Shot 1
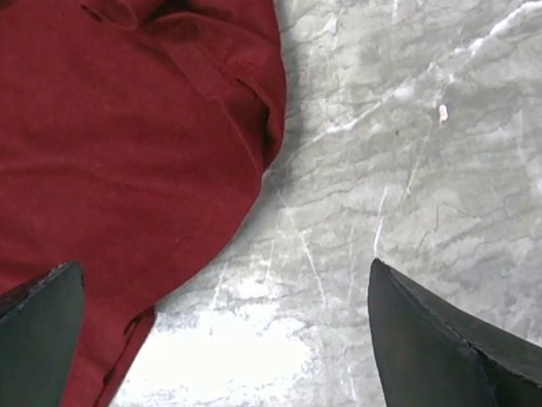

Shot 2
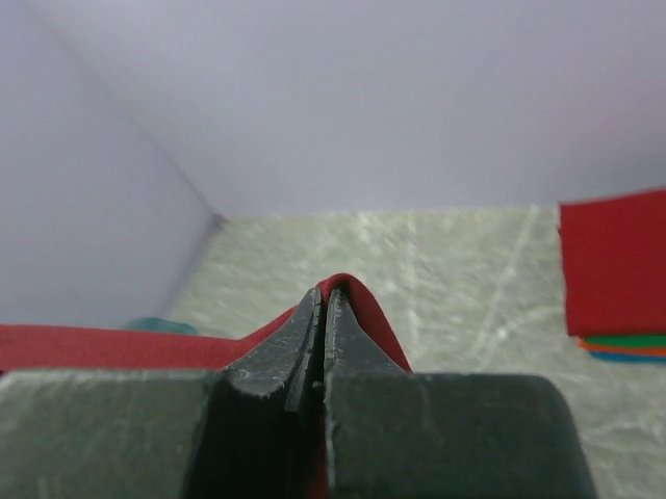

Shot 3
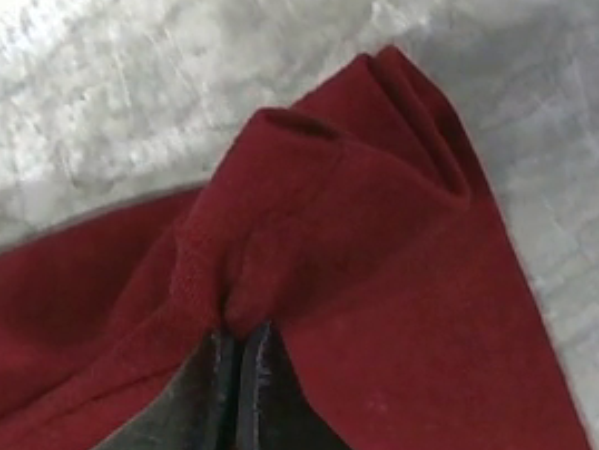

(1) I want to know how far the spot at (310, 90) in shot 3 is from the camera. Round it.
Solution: 19 cm.
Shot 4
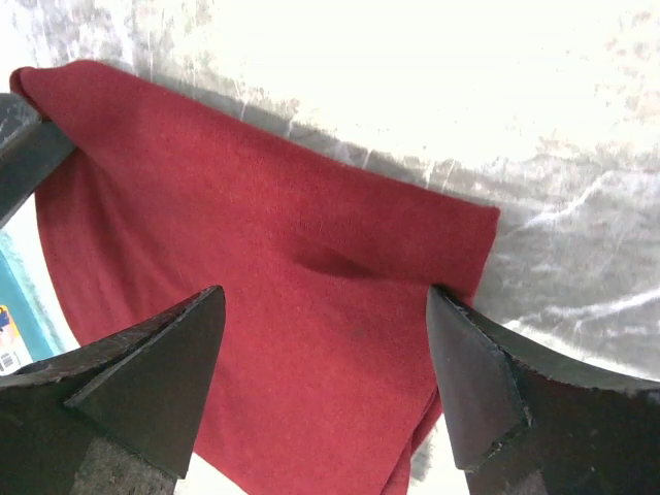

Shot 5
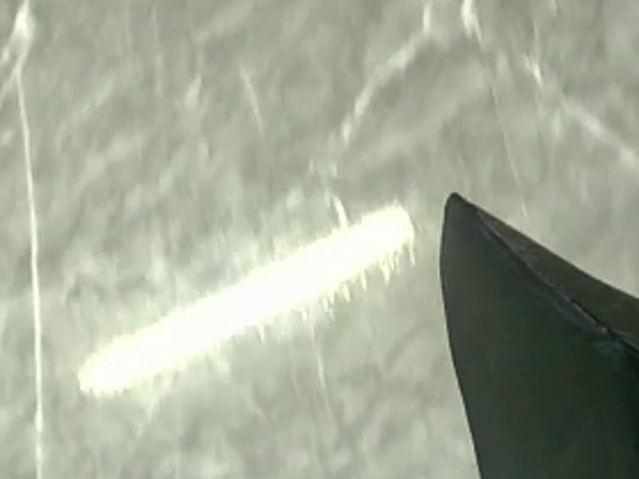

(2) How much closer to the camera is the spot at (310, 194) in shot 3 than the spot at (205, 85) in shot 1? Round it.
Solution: 10 cm.
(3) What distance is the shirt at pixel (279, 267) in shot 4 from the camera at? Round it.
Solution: 18 cm.
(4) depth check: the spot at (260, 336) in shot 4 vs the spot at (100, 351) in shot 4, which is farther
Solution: The spot at (260, 336) in shot 4.
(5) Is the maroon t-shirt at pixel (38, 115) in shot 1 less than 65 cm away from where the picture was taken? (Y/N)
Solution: Y.
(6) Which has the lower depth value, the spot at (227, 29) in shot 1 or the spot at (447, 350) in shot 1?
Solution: The spot at (447, 350) in shot 1.
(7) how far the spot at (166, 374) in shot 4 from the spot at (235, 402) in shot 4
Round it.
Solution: 15 cm.
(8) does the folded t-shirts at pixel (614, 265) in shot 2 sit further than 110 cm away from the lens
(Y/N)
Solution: N.
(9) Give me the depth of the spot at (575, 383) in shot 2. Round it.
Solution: 56 cm.
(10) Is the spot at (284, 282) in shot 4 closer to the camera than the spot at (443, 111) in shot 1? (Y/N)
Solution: Y.
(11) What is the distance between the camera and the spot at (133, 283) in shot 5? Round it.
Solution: 40 cm.
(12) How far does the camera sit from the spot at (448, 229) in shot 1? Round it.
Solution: 25 cm.
